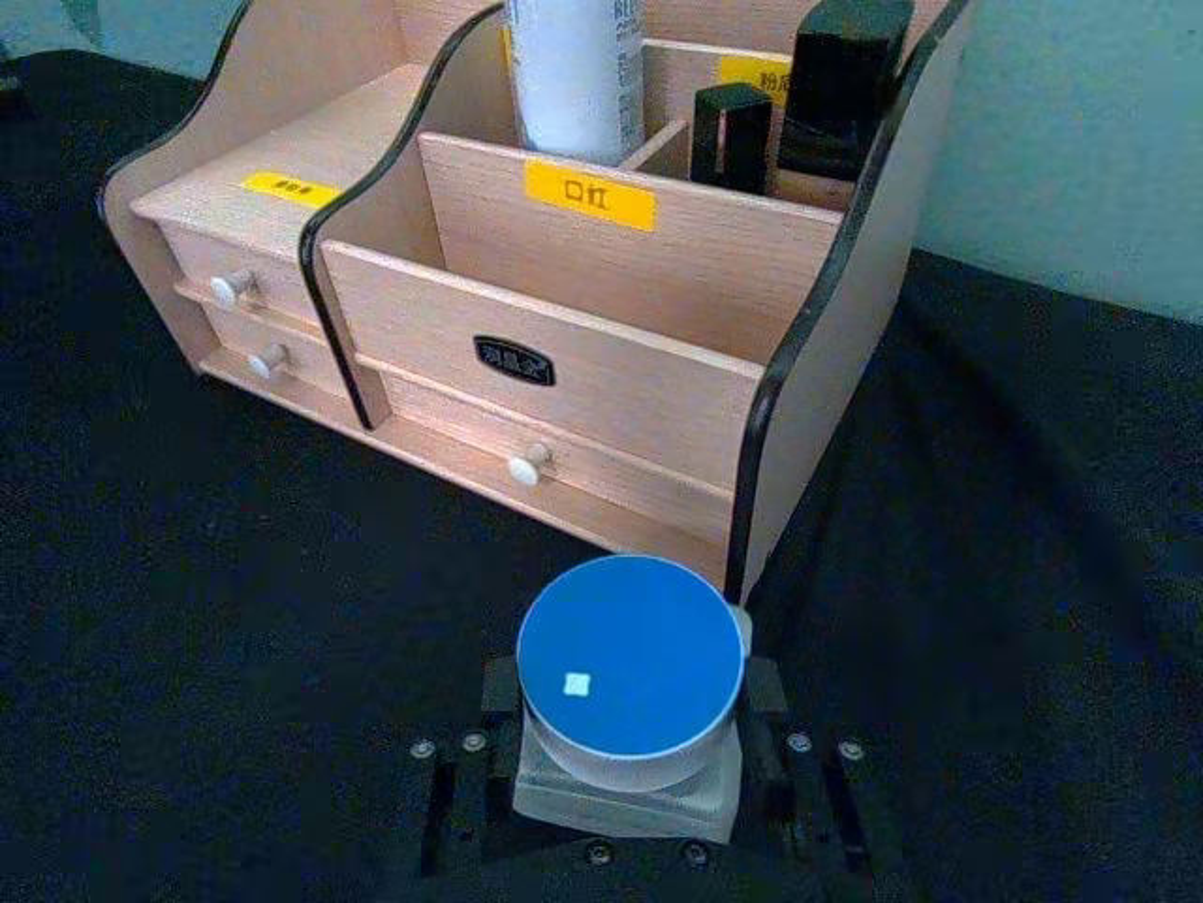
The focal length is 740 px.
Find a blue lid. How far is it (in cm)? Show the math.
Position in the image: (628, 644)
Opposite edges: (517, 657), (743, 657)
Size in pixels = 743 - 517 = 226 px
True size: about 4.5 cm
Distance from the camera = focal length * true size / size in pixels = 740 * 4.5 / 226 = 14.7 cm
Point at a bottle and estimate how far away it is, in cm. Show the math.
Position in the image: (578, 47)
Opposite edges: (515, 83), (641, 81)
Size in pixels = sqrt((641 - 515)^2 + (83 - 81)^2) = 126 px
True size: about 4.2 cm
Distance from the camera = focal length * true size / size in pixels = 740 * 4.2 / 126 = 24.7 cm
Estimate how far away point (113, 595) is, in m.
0.266
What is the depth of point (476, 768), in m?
0.130
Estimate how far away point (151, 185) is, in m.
0.301
